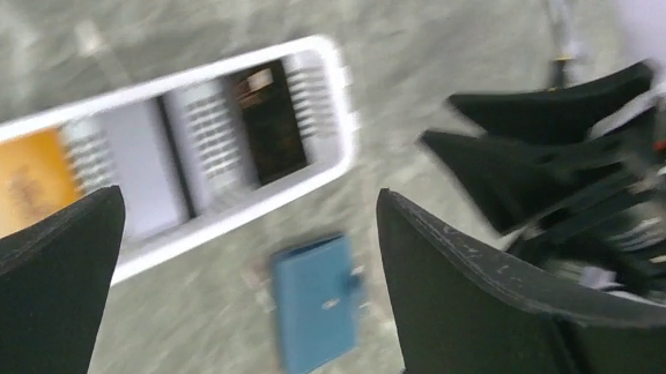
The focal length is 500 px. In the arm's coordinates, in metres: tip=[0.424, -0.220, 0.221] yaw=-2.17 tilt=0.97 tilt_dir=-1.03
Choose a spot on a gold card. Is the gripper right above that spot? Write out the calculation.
Gold card: at (16, 180)
Spot straight below the gripper: (102, 156)
Error right in the picture ~ -0.048 m
Error up in the picture ~ -0.012 m
Picture right, in the arm's axes = (cos(yaw), sin(yaw)) = (cos(-2.17), sin(-2.17)) = (-0.564, -0.826)
Picture up, in the arm's axes = (-sin(yaw), cos(yaw)) = (0.826, -0.564)
Move = error right * picture right + error up * picture up = -0.048 * (-0.564, -0.826) + (-0.012) * (0.826, -0.564) = (0.017, 0.046) m
Goal = tip + move = (0.424, -0.220) + (0.017, 0.046) = (0.441, -0.174) m
Length of the move = sqrt(0.017**2 + 0.046**2) = 0.049 m
Lined up (within 0.02 m)? 0.049 >= 0.02, so no
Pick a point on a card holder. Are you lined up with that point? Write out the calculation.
Card holder: at (316, 278)
Spot straight below the gripper: (102, 156)
Error right in the picture ~ 0.172 m
Error up in the picture ~ -0.105 m
Picture right, in the arm's axes = (cos(yaw), sin(yaw)) = (cos(-2.17), sin(-2.17)) = (-0.564, -0.826)
Picture up, in the arm's axes = (-sin(yaw), cos(yaw)) = (0.826, -0.564)
Move = error right * picture right + error up * picture up = 0.172 * (-0.564, -0.826) + (-0.105) * (0.826, -0.564) = (-0.184, -0.083) m
Goal = tip + move = (0.424, -0.220) + (-0.184, -0.083) = (0.240, -0.303) m
Length of the move = sqrt((-0.184)**2 + (-0.083)**2) = 0.202 m
Lined up (within 0.02 m)? 0.202 >= 0.02, so no
